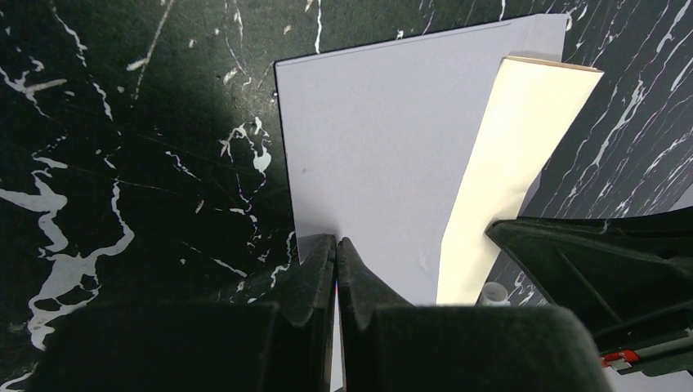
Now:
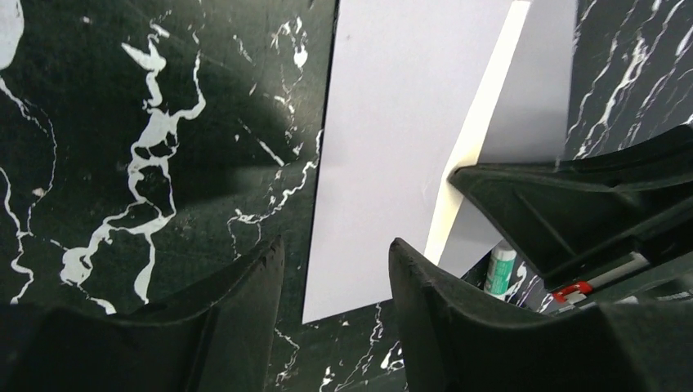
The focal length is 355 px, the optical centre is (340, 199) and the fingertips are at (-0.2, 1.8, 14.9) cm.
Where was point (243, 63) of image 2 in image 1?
[183, 180]
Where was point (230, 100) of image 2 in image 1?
[168, 223]
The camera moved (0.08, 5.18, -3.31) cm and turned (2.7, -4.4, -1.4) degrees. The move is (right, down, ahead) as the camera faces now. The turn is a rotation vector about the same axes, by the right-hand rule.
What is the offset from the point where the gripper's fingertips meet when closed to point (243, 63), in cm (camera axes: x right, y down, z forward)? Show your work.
Match in image 1: (183, 180)
Lens distortion: small
With the camera's turn undone = (183, 180) rotated by (-2.7, 4.4, 1.4) degrees = (215, 194)
Parallax in y = 194 - 63 = 131 px
Pixels from centre = 194 - 199 = -5 px
Depth = (focal length * move down - pixels from centre * move ahead) / parallax = (355 * 5.18 - (-5) * (-3.31)) / 131 = (1838.9 - 16.55) / 131 = 1822.35 / 131 = 13.9 cm
Right of the camera = (x - centre x) * depth / focal length = (243 - 340) * 13.9 / 355 = -3.8 cm
Down from the camera = (y - centre y) * depth / focal length = (63 - 199) * 13.9 / 355 = -5.3 cm
Offset = (right, down, depth) - fingertips = (-3.8, -5.3, 13.9) - (-0.2, 1.8, 14.9) = (-3.6, -7.1, -1.0) cm
If I closed now, would that point be between the fingertips? no
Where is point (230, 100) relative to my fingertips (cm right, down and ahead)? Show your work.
Match in image 1: (168, 223)
Lens distortion: small
With the camera's turn undone = (168, 223) rotated by (-2.7, 4.4, 1.4) degrees = (199, 235)
Parallax in y = 235 - 100 = 135 px
Pixels from centre = 235 - 199 = 36 px
Depth = (focal length * move down - pixels from centre * move ahead) / parallax = (355 * 5.18 - 36 * (-3.31)) / 135 = (1838.9 - (-119.16)) / 135 = 1958.06 / 135 = 14.5 cm
Right of the camera = (x - centre x) * depth / focal length = (230 - 340) * 14.5 / 355 = -4.5 cm
Down from the camera = (y - centre y) * depth / focal length = (100 - 199) * 14.5 / 355 = -4.0 cm
Offset = (right, down, depth) - fingertips = (-4.5, -4.0, 14.5) - (-0.2, 1.8, 14.9) = (-4.3, -5.8, -0.4) cm
If I closed now, would that point be between the fingertips? no
